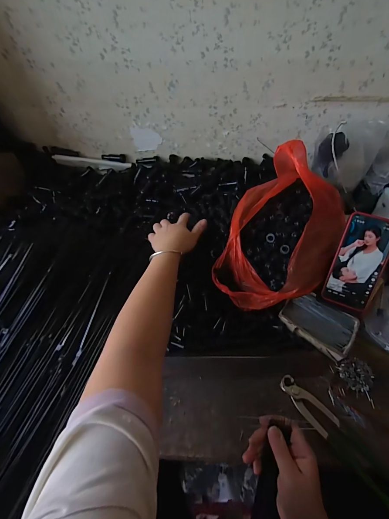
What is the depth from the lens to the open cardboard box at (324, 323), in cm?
45.8
